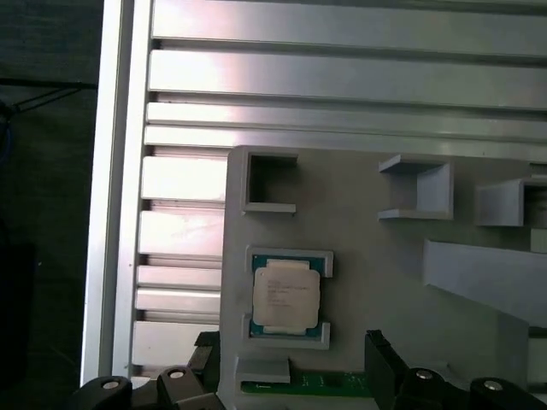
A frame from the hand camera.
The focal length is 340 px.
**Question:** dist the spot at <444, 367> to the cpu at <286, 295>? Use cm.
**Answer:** 12.4 centimetres.

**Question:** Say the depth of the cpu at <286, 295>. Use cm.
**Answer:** 22.2 centimetres.

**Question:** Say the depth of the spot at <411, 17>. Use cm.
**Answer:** 25.1 centimetres.

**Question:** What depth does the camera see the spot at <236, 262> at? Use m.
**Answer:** 0.237 metres.

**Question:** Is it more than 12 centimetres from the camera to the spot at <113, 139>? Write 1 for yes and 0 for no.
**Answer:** 1

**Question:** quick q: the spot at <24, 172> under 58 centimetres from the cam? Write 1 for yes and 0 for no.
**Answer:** 0

